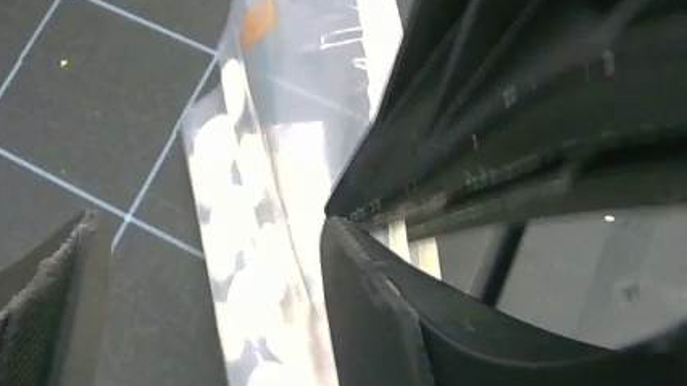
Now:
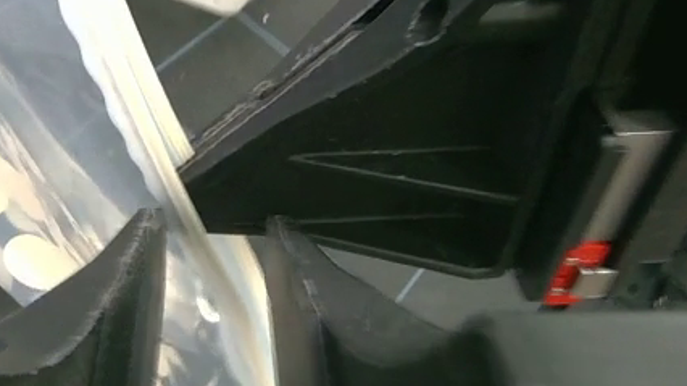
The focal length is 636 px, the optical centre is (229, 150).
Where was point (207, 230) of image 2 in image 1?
moved
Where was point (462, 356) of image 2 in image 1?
on the gripper
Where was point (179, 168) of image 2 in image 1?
moved
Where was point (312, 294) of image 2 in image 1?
on the gripper
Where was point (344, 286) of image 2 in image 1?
on the gripper
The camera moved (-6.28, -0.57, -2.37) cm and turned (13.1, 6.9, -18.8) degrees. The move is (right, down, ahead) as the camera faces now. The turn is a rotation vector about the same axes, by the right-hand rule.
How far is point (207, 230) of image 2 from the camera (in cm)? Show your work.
In image 1: it moved, so can't triangulate
Estimated depth: about 15.2 cm
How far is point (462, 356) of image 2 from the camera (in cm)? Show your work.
In image 1: it moves with the camera, so can't triangulate
Estimated depth: about 3.6 cm
